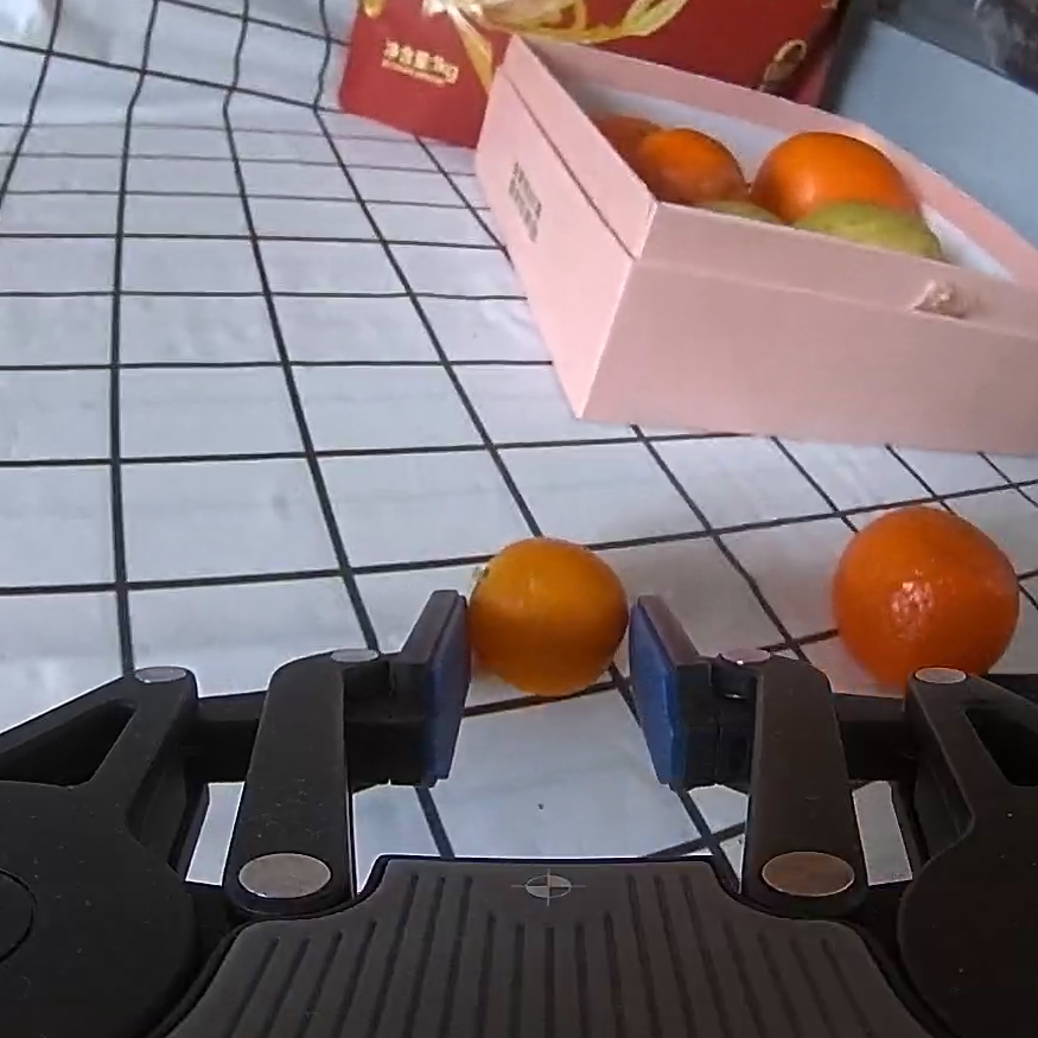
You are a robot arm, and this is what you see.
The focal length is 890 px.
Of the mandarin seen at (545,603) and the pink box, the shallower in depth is the mandarin.
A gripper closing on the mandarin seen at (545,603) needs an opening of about 1 inch.
